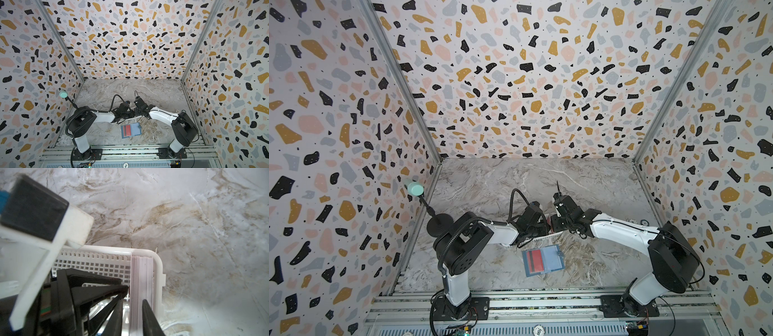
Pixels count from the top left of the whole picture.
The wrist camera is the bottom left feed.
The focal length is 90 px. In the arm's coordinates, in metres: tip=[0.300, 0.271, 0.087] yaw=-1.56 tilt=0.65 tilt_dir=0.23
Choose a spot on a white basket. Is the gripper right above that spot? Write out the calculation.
White basket: pixel (157, 269)
Going straight down, the gripper lands at: (133, 300)
Error right in the image ≈ 0.029 m
Error up in the image ≈ 0.033 m
Image right, in the arm's axes = (cos(yaw), sin(yaw)) = (cos(-1.56), sin(-1.56)) = (0.011, -1.000)
Image up, in the arm's axes = (-sin(yaw), cos(yaw)) = (1.000, 0.011)
Move = error right * image right + error up * image up = 0.029 * (0.011, -1.000) + 0.033 * (1.000, 0.011) = (0.033, -0.029) m
Target = tip + move = (0.300, 0.271) + (0.033, -0.029) = (0.333, 0.242) m
Length of the move = sqrt(0.033^2 + (-0.029)^2) = 0.044 m
Lined up (within 0.02 m)? 0.044 >= 0.02, so no
